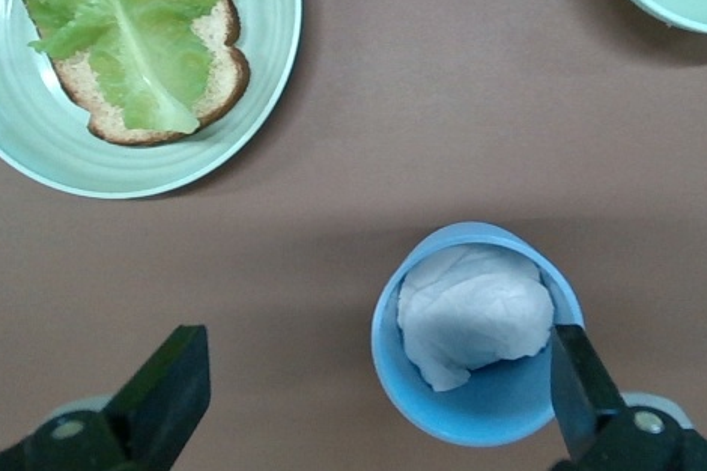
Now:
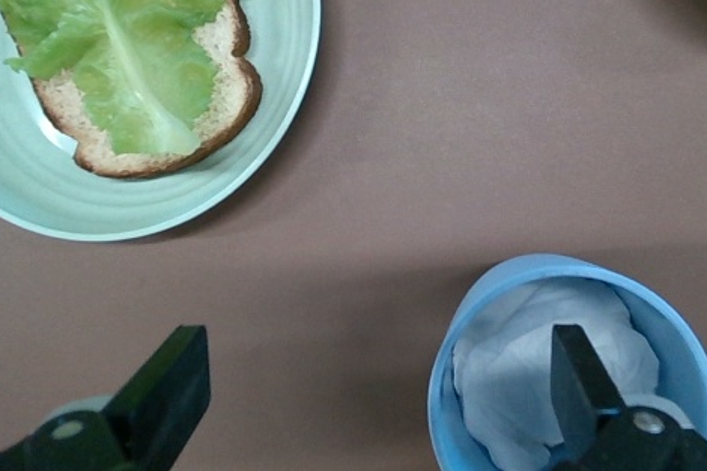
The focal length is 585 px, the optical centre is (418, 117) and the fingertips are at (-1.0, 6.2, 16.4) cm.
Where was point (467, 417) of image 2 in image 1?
[407, 346]
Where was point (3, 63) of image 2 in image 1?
[26, 44]
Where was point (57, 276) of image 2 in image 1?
[72, 225]
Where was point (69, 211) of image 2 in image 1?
[84, 171]
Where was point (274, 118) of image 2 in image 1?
[260, 99]
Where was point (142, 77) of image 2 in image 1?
[149, 64]
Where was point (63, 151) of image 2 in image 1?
[78, 120]
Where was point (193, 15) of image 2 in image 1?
[191, 8]
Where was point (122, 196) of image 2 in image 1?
[129, 160]
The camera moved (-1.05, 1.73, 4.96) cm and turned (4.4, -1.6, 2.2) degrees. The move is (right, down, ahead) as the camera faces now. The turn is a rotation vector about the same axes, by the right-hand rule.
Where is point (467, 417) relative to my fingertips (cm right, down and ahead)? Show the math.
In image 1: (407, 346)
Lens distortion: small
With the camera's turn undone = (407, 346) rotated by (-4.4, 1.6, -2.2) degrees = (433, 399)
Disparity in x = 433 − 467 = -34 px
Pixels from centre = 433 − 418 = 15 px
Depth = (focal length × move right − pixels from centre × move ahead) ÷ disparity = (585 × (-1.05) − 15 × 4.96) ÷ (-34) = (-614.25 − 74.4) ÷ (-34) = -688.65 ÷ (-34) = 20.3 cm
Right of the camera = (x − centre x) × depth ÷ focal length = (467 − 418) × 20.3 ÷ 585 = 1.7 cm
Down from the camera = (y − centre y) × depth ÷ focal length = (417 − 117) × 20.3 ÷ 585 = 10.4 cm
From the fingertips = (right, down, depth) − fingertips = (1.7, 10.4, 20.3) − (-1.0, 6.2, 16.4) = (2.7, 4.2, 3.9) cm
Between the fingers? no
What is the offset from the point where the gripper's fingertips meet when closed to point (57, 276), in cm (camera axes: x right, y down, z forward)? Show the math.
In image 1: (72, 225)
Lens distortion: small
With the camera's turn undone = (72, 225) rotated by (-4.4, 1.6, -2.2) degrees = (93, 283)
Disparity in x = 93 − 57 = 36 px
Pixels from centre = 93 − 418 = -325 px
Depth = (focal length × move right − pixels from centre × move ahead) ÷ disparity = (585 × (-1.05) − (-325) × 4.96) ÷ 36 = (-614.25 − (-1612)) ÷ 36 = 997.75 ÷ 36 = 27.7 cm
Right of the camera ≈ -17.3 cm
Down from the camera ≈ 7.6 cm
From the fingertips = (right, down, depth) − fingertips = (-17.3, 7.6, 27.7) − (-1.0, 6.2, 16.4) = (-16.3, 1.4, 11.3) cm
Between the fingers? no
